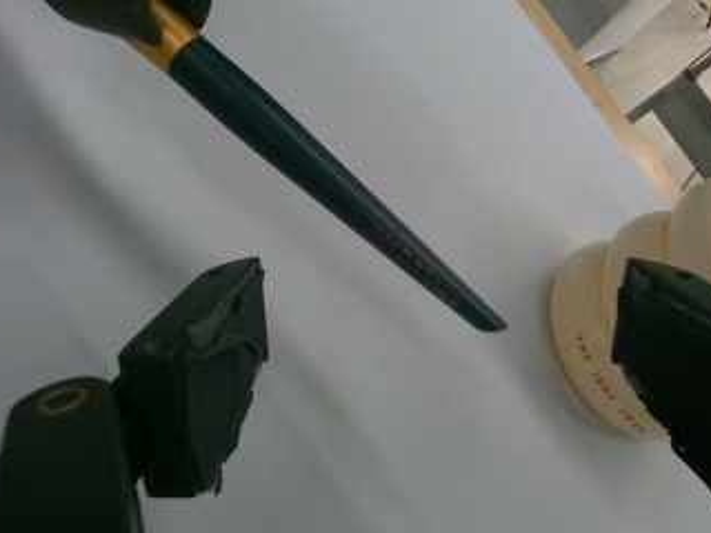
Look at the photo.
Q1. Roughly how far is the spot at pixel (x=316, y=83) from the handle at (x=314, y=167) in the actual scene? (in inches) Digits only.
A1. 5.2

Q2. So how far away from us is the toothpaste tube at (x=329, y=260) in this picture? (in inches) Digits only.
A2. Not found.

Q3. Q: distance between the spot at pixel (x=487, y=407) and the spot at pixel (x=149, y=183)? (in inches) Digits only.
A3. 6.2

